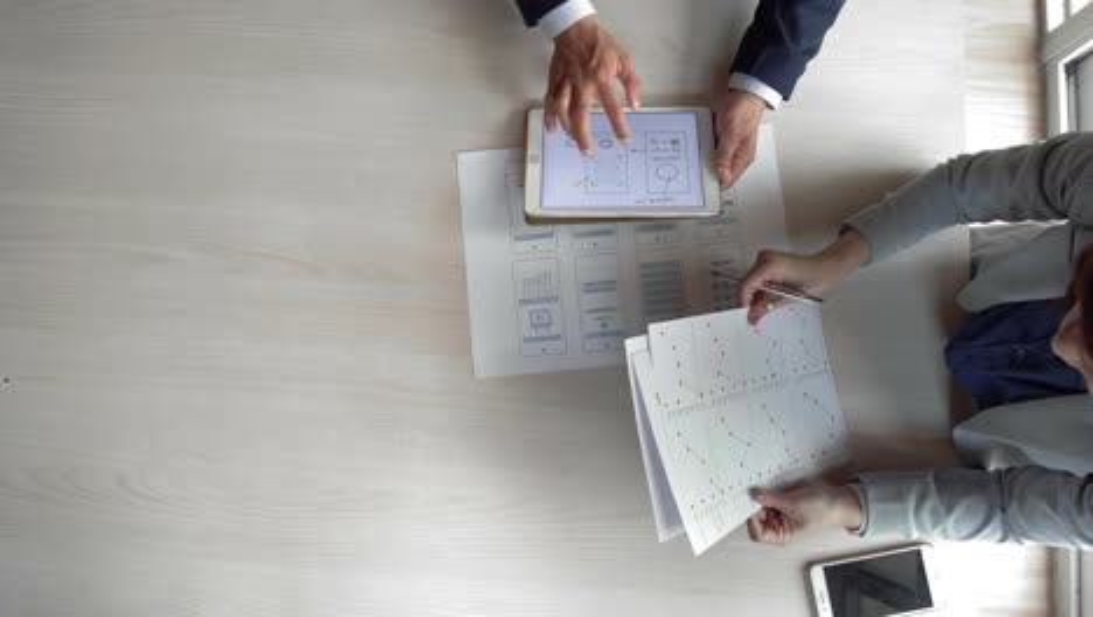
Camera-to-paper with grid lines at x=732, y=414 range, in m? Return JSON.
Answer:
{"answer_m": 1.116}
Camera-to-silver pen at x=774, y=288 range, in m? Return JSON.
Answer:
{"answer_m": 1.096}
Quick check: how far is the silver pen at x=774, y=288 from pixel x=218, y=459, in m? Return JSON.
Answer:
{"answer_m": 0.711}
Find the distance between the document with charts at x=596, y=267 and pixel x=1017, y=389. Use m. Return JSON.
Answer:
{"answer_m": 0.520}
what depth is pixel x=1017, y=389 at
Use m. Return JSON.
Answer:
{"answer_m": 1.094}
